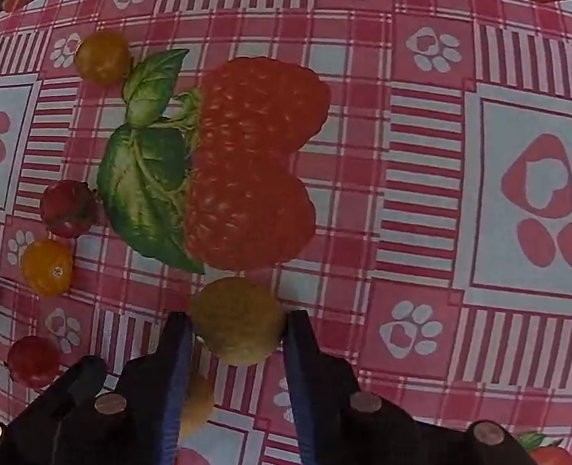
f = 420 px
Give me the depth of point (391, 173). From the viewpoint of this photo, point (391, 173) is 12.8 cm away.
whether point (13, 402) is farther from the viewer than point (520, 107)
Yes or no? yes
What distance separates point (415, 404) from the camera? The camera sees point (415, 404) at a depth of 12.1 cm.
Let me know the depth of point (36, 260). From the lens, point (36, 260) is about 13.2 cm away.
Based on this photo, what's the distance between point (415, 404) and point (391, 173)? In the real scene, point (415, 404) and point (391, 173) are separated by 7.4 cm, point to point.
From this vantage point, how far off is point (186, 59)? The range from the camera to point (186, 59) is 14.5 cm.
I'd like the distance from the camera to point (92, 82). The camera depth at point (92, 82) is 14.4 cm.
